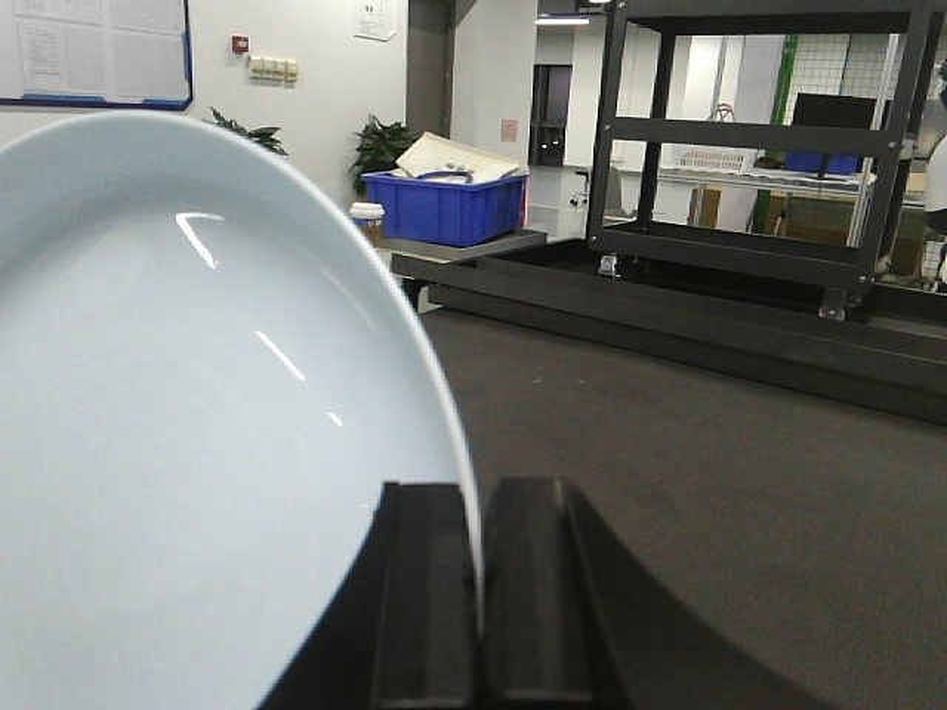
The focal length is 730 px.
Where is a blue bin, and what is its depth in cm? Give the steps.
Location: (438, 213)
Opposite edges: (443, 242), (444, 182)
Size in the image = √((444 − 443)² + (242 − 182)²) = 60 px
Actual size ≈ 15.3 cm
Depth = focal length × actual size / size in the image = 730 × 15.3 / 60 = 186.2 cm
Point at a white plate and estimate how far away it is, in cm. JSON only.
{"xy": [222, 376], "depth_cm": 16.4}
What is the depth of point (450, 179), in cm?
196.7
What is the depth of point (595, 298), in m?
1.138
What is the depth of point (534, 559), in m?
0.094
